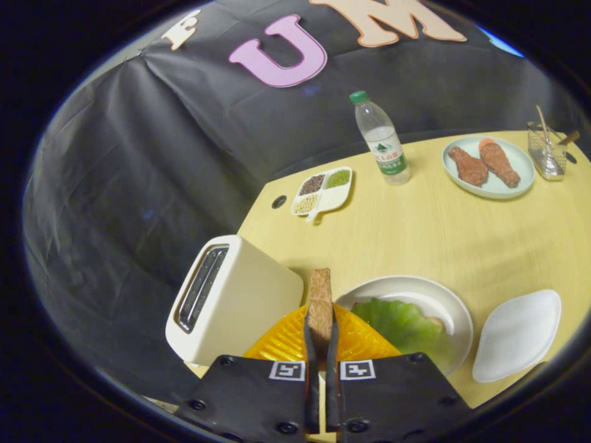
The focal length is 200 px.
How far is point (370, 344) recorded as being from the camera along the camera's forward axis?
0.259 ft

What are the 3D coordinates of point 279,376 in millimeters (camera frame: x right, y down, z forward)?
(-9, 67, 54)

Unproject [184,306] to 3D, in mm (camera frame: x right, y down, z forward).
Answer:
(-160, 130, 226)

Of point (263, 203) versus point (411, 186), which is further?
point (263, 203)

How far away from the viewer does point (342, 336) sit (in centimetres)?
8.9

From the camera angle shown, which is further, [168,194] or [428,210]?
[168,194]

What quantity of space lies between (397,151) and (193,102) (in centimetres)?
77.3

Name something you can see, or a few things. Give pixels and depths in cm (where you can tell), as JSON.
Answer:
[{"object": "water bottle", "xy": [382, 141]}, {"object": "orange mat", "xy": [287, 341], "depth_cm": 8.7}, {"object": "divided dish", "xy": [322, 191], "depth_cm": 48.4}, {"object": "toaster", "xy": [233, 299], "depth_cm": 21.3}, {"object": "leafy greens", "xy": [402, 323], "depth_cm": 17.9}, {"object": "white tray", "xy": [518, 336]}]

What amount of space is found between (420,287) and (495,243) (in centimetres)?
14.4

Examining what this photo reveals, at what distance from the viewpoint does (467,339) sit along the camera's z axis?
0.117m

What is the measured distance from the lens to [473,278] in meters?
0.174

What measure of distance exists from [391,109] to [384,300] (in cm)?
55.1

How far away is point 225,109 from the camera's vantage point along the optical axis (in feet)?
1.967

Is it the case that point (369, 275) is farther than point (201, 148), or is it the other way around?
point (201, 148)

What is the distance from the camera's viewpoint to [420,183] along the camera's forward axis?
1.132 ft

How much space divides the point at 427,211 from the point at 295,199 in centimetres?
33.2

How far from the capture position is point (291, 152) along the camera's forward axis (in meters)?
0.694

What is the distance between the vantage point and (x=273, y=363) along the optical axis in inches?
2.47
